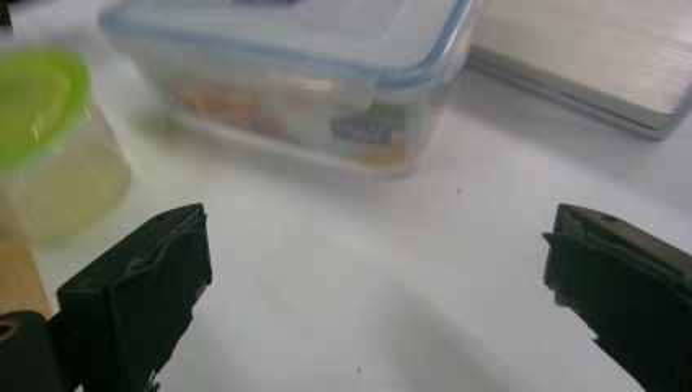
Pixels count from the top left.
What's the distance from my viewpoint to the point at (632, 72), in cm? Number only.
19.6
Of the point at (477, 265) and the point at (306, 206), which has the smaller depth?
point at (477, 265)
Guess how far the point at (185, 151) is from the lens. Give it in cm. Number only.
22.3
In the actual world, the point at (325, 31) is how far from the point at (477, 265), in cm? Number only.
12.4
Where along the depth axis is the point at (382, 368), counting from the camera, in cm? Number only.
13.8
